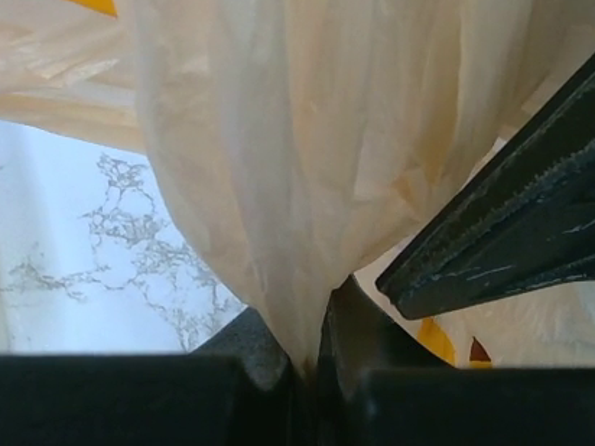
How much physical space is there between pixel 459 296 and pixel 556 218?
0.87 inches

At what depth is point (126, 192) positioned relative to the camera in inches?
17.82

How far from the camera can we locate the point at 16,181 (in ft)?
1.620

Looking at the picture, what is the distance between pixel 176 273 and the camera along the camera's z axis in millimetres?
418

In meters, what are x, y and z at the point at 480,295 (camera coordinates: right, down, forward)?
(0.030, 0.012, 0.091)

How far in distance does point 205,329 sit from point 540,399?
1.243 feet

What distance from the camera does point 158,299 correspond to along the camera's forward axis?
1.369 feet

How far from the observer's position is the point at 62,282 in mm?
448

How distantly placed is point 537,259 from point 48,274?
1.440 ft

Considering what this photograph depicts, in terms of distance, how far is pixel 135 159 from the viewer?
1.508 feet

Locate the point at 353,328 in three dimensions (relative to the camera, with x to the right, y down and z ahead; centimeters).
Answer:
(0.8, 1.5, 8.3)

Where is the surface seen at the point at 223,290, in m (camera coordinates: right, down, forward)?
(-0.052, 0.047, 0.403)

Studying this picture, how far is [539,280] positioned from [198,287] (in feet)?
1.116

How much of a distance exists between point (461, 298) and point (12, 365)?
0.231 ft

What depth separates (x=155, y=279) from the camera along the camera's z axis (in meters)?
0.423

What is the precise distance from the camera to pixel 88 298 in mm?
436

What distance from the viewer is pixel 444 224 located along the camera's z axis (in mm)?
85

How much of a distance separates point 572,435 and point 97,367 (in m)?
0.028
